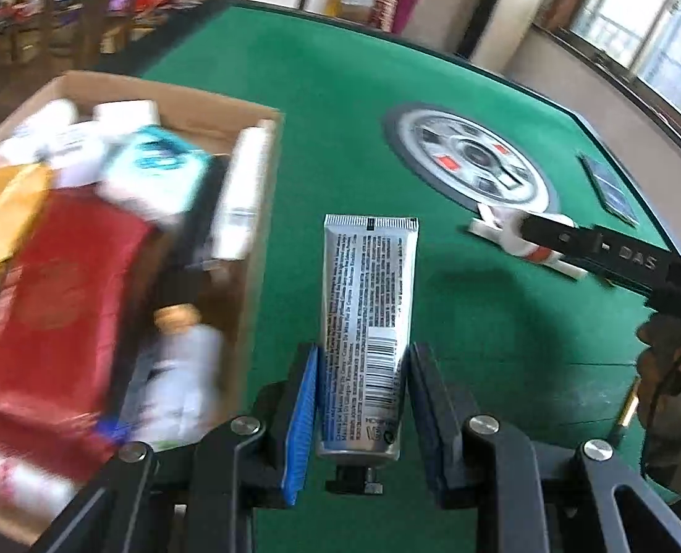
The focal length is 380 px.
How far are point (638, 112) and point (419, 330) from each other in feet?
5.34

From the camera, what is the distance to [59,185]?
0.19 metres

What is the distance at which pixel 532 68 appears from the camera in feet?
5.64

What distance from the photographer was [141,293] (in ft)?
0.52

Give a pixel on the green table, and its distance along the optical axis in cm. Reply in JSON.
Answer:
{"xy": [490, 184], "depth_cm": 36.9}

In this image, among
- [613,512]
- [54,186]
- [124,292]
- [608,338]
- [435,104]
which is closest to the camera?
[613,512]

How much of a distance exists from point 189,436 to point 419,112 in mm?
439

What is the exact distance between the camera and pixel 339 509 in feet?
0.50

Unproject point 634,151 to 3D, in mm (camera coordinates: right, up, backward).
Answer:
(1197, 498, -1147)

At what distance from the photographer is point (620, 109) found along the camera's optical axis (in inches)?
47.16

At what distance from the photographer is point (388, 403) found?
10.4cm

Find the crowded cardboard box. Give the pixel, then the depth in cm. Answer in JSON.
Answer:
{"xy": [261, 209], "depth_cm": 20.9}

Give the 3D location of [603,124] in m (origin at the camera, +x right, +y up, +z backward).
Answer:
(1.169, 0.667, -1.298)

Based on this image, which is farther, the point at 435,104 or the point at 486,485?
the point at 435,104

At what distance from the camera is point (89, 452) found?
10.8 cm

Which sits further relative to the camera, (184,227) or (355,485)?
(184,227)

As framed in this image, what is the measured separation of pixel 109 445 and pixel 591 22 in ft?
8.35

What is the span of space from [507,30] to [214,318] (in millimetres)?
2200

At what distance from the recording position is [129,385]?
129 mm
